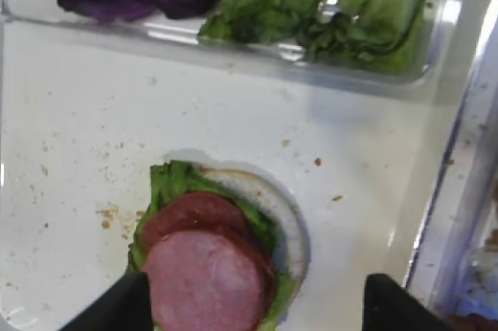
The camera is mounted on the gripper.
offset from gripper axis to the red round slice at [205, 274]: left by 2.4 cm, then down by 4.9 cm
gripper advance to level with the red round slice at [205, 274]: 9.2 cm
